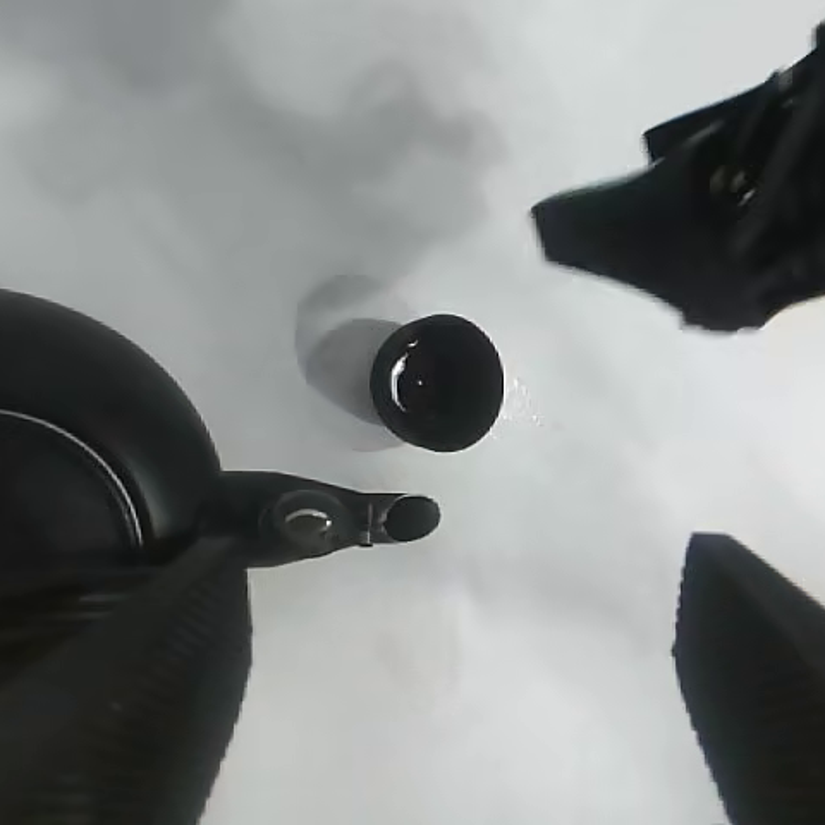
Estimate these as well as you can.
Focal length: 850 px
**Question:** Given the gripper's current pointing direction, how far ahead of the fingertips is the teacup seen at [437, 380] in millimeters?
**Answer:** roughly 212 mm

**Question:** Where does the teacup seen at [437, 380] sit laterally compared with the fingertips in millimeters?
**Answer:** 6 mm to the left

